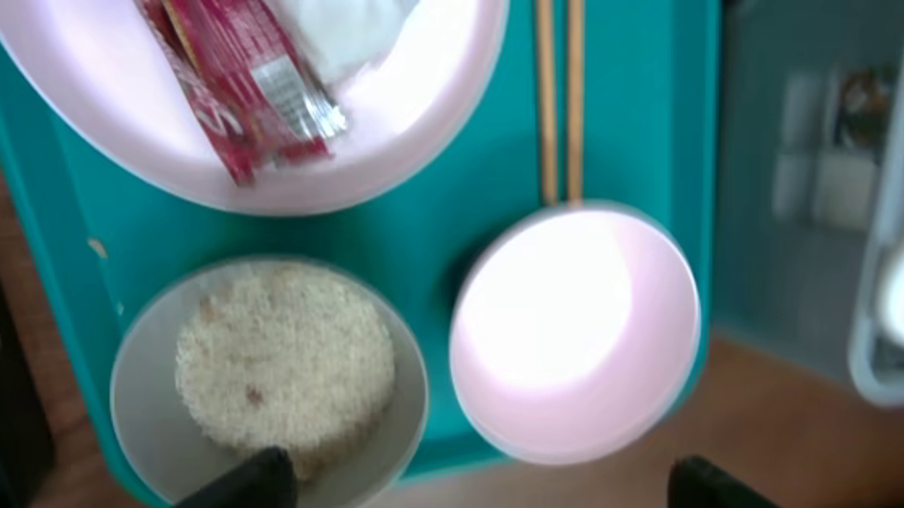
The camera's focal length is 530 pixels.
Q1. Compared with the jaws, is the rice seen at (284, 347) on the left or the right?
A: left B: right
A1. A

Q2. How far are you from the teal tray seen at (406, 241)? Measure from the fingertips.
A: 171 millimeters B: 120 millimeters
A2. A

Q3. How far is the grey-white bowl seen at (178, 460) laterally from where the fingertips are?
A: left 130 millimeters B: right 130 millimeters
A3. A

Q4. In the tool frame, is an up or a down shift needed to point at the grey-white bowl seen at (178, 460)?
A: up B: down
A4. B

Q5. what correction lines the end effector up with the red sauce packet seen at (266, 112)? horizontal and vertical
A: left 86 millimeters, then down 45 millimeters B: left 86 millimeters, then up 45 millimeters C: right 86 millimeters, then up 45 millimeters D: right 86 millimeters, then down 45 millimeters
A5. B

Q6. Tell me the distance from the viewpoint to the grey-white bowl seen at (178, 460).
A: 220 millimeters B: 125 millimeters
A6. A

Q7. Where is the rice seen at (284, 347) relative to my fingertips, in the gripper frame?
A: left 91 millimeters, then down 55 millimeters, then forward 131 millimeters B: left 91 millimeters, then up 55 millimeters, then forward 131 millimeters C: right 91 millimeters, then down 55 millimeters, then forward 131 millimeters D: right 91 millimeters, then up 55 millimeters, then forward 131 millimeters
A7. A

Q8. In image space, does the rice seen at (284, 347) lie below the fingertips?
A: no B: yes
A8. A

